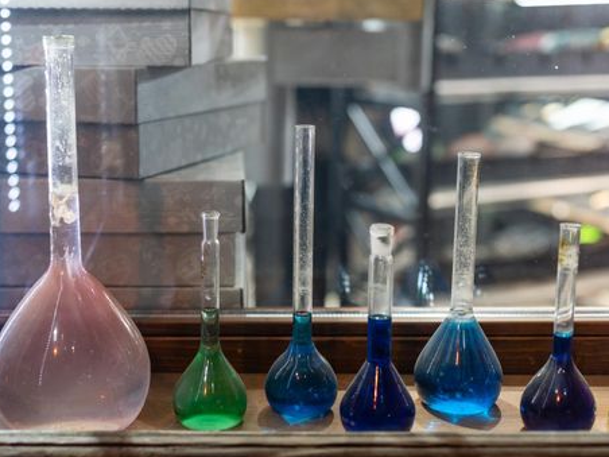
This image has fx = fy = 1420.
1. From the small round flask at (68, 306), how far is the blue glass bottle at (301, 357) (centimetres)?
Going straight from the small round flask at (68, 306) to the blue glass bottle at (301, 357) covers 18.8 centimetres.
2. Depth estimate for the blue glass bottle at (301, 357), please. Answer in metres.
Looking through the camera, the blue glass bottle at (301, 357) is about 1.127 metres away.
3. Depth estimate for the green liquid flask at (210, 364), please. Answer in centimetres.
From the viewpoint of this photo, the green liquid flask at (210, 364) is 111.8 centimetres away.
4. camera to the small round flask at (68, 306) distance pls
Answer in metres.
The small round flask at (68, 306) sits 1.097 metres from the camera.
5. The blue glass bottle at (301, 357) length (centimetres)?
Physically, the blue glass bottle at (301, 357) is about 23.4 centimetres in length.
